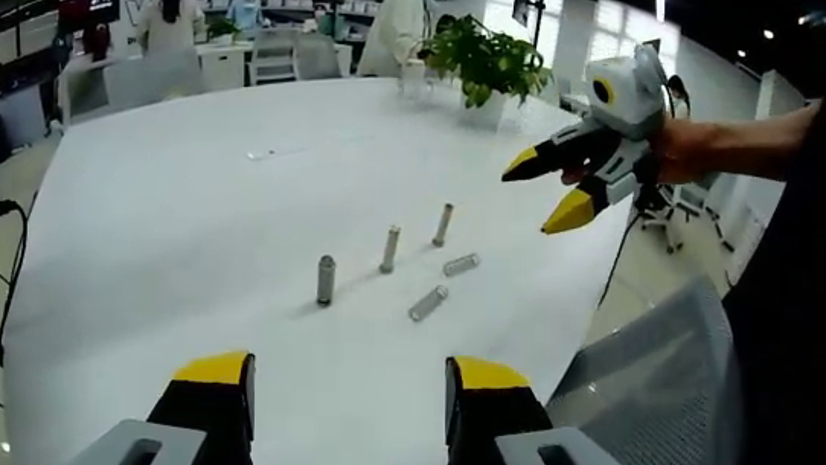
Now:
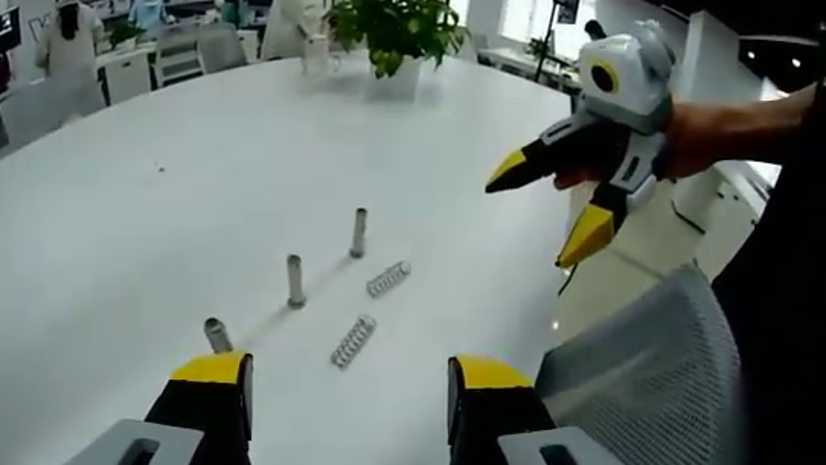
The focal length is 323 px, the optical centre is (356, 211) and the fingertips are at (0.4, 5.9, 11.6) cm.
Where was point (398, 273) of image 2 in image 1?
[470, 262]
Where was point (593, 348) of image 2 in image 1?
[613, 347]
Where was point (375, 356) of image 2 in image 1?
[444, 319]
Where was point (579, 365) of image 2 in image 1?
[603, 362]
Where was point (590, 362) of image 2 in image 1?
[610, 360]
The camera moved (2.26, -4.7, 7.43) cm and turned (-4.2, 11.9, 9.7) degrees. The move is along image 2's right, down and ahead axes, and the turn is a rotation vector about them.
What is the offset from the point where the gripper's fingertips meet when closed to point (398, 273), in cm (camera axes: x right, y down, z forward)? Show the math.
Match in image 1: (470, 262)
Lens distortion: small
Corrected for the turn = (470, 262) rotated by (4.2, -11.9, -9.7) degrees = (403, 223)
Shift in y = 223 - 273 = -50 px
Pixels from centre = 223 - 211 = 12 px
Depth = (focal length * move down - pixels from centre * move ahead) / shift = (323 * (-4.7) - 12 * 7.43) / (-50) = (-1518.1 - 89.16) / (-50) = -1607.26 / (-50) = 32.1 cm
Right of the camera ≈ 4.3 cm
Down from the camera ≈ 6.3 cm
From the fingertips = (right, down, depth) - fingertips = (4.3, 6.3, 32.1) - (0.4, 5.9, 11.6) = (3.9, 0.4, 20.5) cm
Would the fingertips close on that exact spot? no
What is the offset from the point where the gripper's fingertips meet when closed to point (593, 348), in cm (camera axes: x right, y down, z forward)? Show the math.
Match in image 1: (613, 347)
Lens distortion: too large to triangulate
Depth by eye ≈ 20.5 cm
Right of the camera ≈ 20.6 cm
Down from the camera ≈ 11.8 cm
From the fingertips = (right, down, depth) - fingertips = (20.6, 11.8, 20.5) - (0.4, 5.9, 11.6) = (20.2, 5.9, 8.9) cm
Would the fingertips close on that exact spot? no
